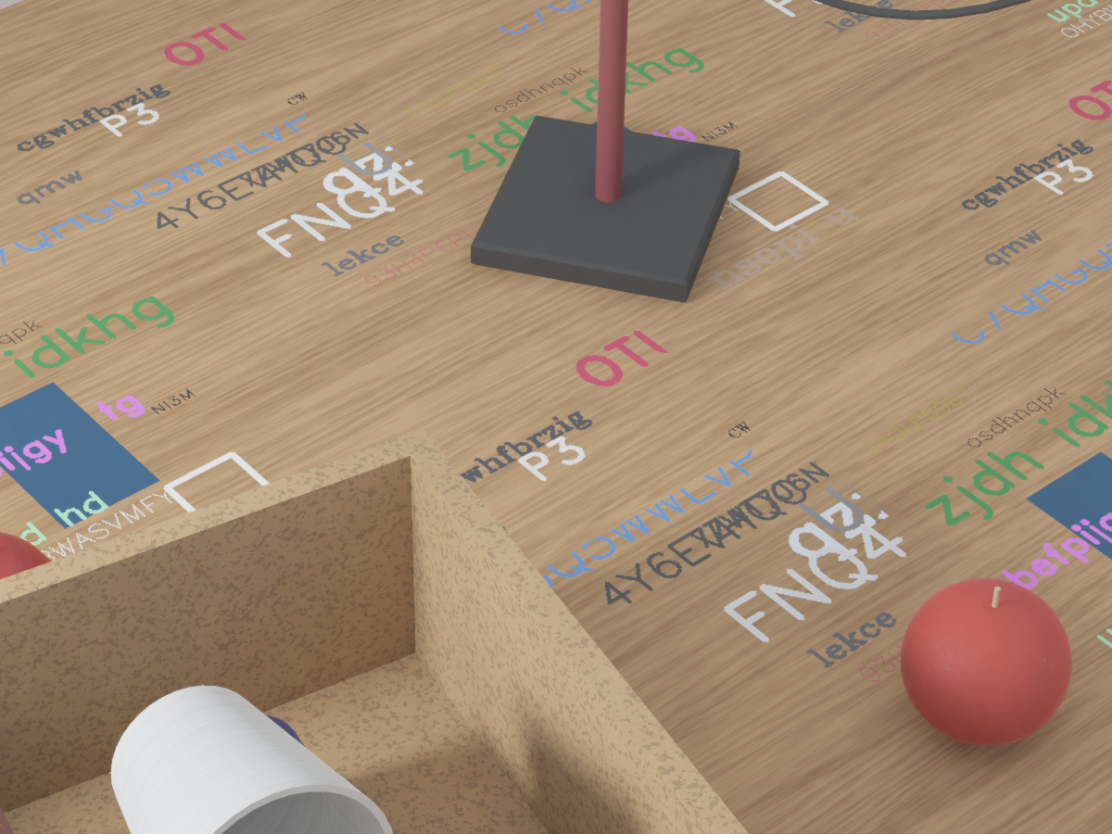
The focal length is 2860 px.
Relative to the camera, the spot at (37,635) sits at a depth of 1.14 m.
The distance between the lens and the spot at (460,688) is 1.23 m.
In this image, the depth of the spot at (621,662) is roughly 1.27 m.
